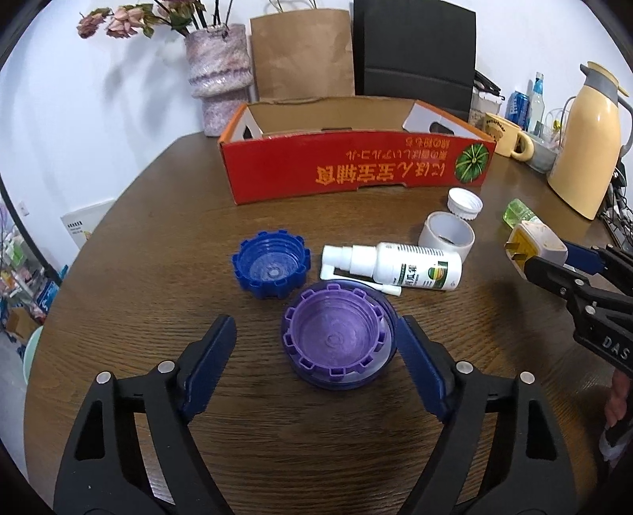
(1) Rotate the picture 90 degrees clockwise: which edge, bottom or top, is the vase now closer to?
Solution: top
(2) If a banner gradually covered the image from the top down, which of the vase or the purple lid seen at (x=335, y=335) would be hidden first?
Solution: the vase
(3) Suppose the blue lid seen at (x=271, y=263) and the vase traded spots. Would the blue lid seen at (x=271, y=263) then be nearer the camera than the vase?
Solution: no
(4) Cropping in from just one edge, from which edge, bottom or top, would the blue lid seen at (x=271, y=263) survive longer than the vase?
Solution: top
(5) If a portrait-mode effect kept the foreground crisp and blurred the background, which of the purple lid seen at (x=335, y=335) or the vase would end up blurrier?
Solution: the vase
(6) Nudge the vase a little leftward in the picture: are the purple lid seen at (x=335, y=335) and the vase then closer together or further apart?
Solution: further apart
